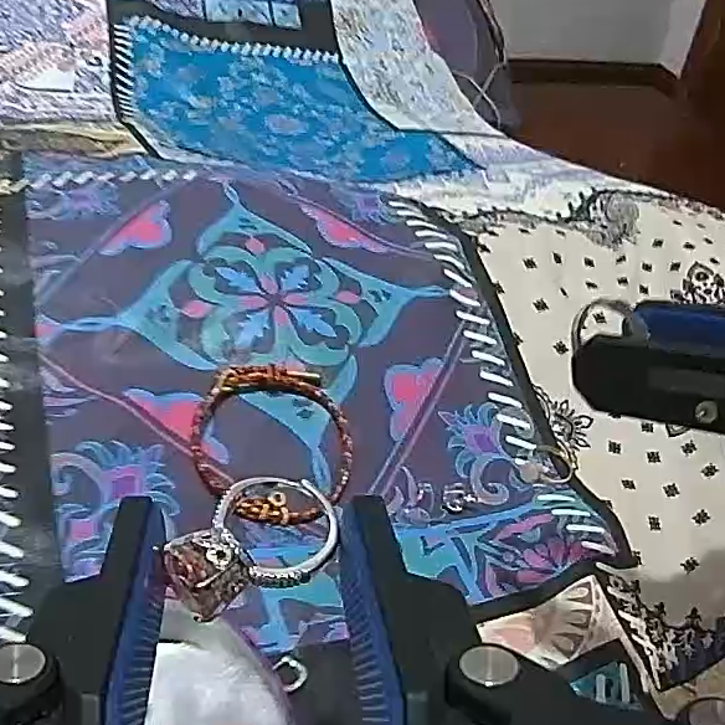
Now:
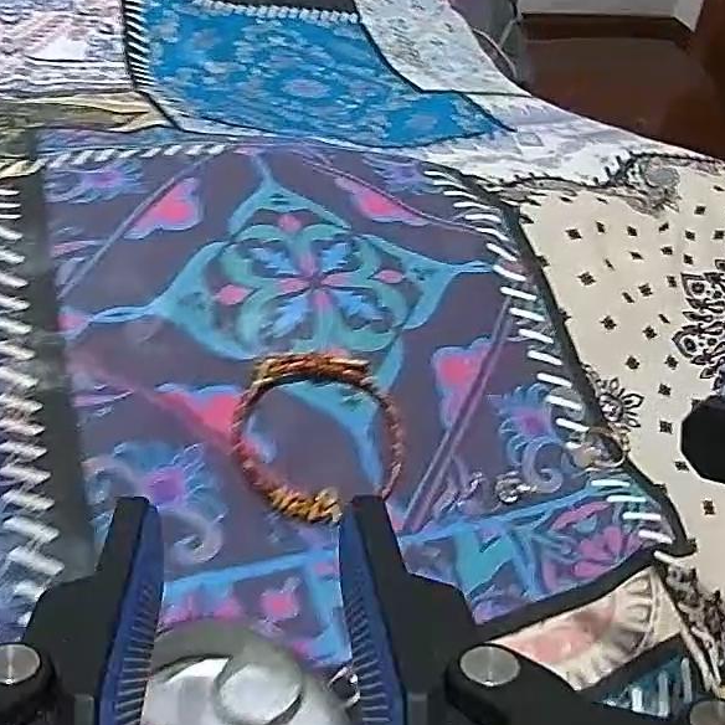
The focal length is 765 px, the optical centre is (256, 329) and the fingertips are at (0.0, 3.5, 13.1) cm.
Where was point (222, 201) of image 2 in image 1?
[192, 223]
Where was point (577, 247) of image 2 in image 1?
[533, 276]
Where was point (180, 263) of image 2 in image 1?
[149, 279]
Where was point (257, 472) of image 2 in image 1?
[211, 473]
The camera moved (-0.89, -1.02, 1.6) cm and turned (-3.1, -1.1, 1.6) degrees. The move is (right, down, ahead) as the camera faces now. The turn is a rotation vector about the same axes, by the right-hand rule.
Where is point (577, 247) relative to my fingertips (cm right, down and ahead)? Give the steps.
Match in image 1: (533, 276)
Lens distortion: too large to triangulate
Estimated depth ≈ 32.1 cm
Right of the camera ≈ 14.4 cm
Down from the camera ≈ -3.7 cm
Offset = (right, down, depth) - fingertips = (14.4, -3.7, 32.1) - (0.0, 3.5, 13.1) = (14.4, -7.2, 19.0) cm
If I closed now, would that point be between the fingertips? no
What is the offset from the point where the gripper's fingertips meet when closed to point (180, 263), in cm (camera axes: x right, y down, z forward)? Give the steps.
Match in image 1: (149, 279)
Lens distortion: small
With the camera's turn undone = (149, 279) rotated by (3.1, 1.1, -1.6) degrees = (162, 240)
Shift in y = 240 - 263 = -23 px
Pixels from centre = 240 - 329 = -89 px
Depth = (focal length * move down - pixels from centre * move ahead) / shift = (765 * (-1.02) - (-89) * 1.6) / (-23) = (-780.3 - (-142.4)) / (-23) = -637.9 / (-23) = 27.7 cm
Right of the camera = (x - centre x) * depth / focal length = (180 - 256) * 27.7 / 765 = -2.8 cm
Down from the camera = (y - centre y) * depth / focal length = (263 - 329) * 27.7 / 765 = -2.4 cm
Offset = (right, down, depth) - fingertips = (-2.8, -2.4, 27.7) - (0.0, 3.5, 13.1) = (-2.8, -5.9, 14.6) cm
If I closed now, would that point be between the fingertips? no
